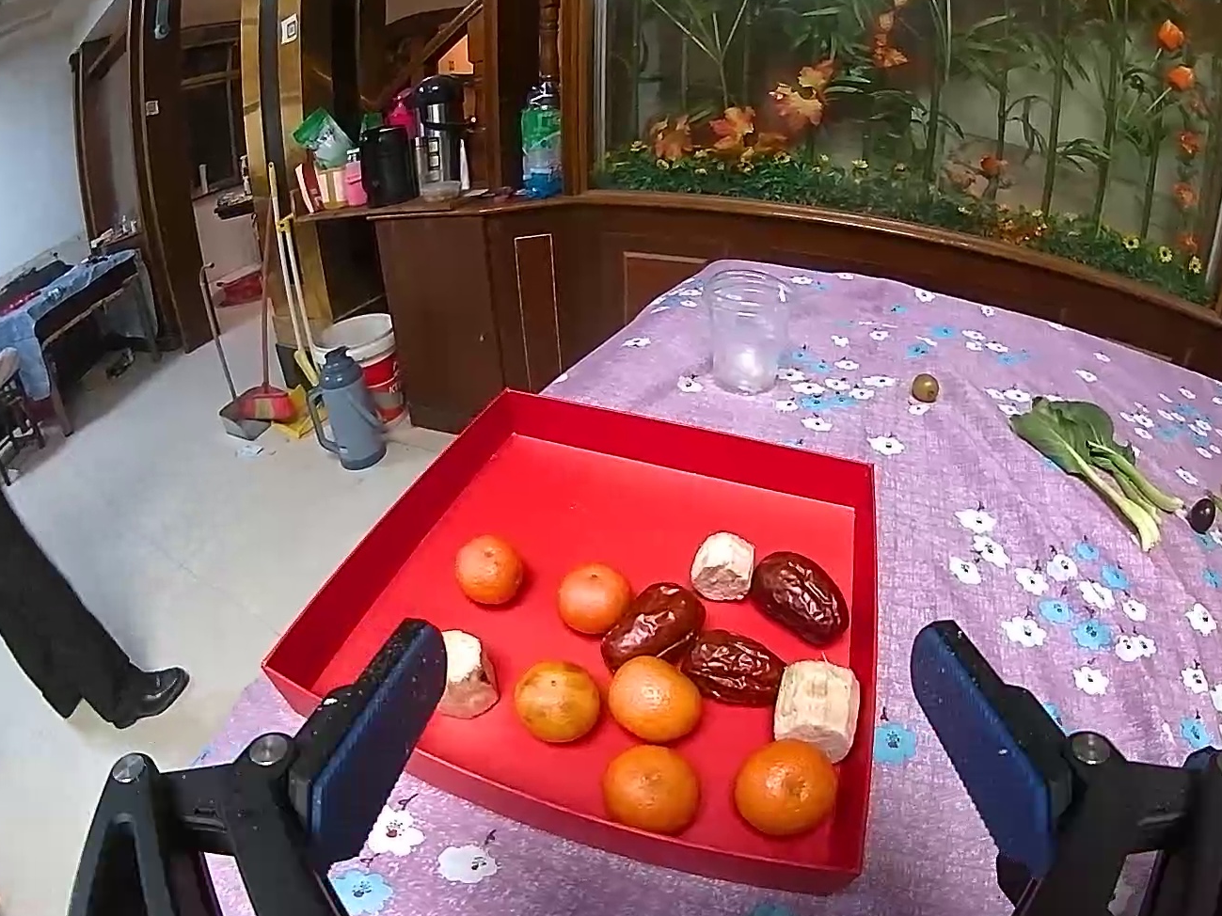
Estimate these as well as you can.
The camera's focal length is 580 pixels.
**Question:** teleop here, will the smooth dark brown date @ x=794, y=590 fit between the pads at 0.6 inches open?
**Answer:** no

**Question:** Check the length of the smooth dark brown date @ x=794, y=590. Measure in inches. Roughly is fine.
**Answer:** 2 inches

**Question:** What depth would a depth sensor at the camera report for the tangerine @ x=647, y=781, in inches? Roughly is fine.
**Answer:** 7 inches

